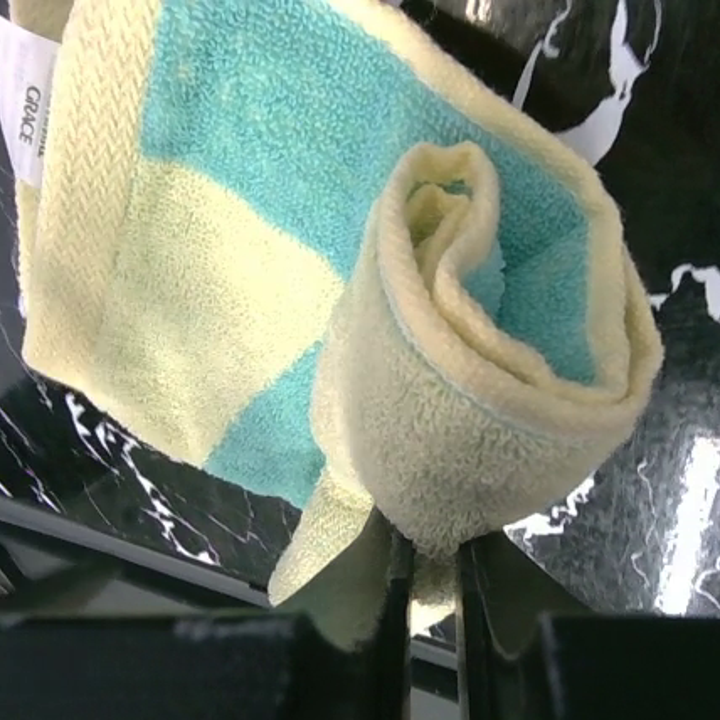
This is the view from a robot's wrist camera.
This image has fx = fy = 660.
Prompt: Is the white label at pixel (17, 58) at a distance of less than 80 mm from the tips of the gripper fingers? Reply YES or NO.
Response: NO

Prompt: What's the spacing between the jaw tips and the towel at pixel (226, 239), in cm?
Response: approximately 7.3 cm

